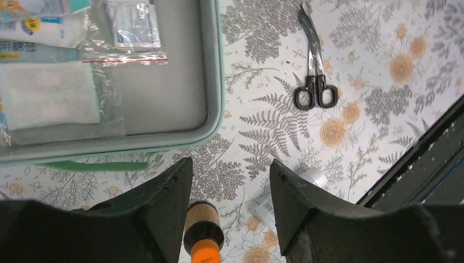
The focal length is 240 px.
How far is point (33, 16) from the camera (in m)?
0.225
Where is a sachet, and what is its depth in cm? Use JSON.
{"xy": [134, 24], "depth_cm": 26.4}
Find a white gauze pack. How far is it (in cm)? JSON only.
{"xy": [49, 96], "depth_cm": 24.4}
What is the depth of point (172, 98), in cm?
29.0
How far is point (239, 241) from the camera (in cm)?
33.6
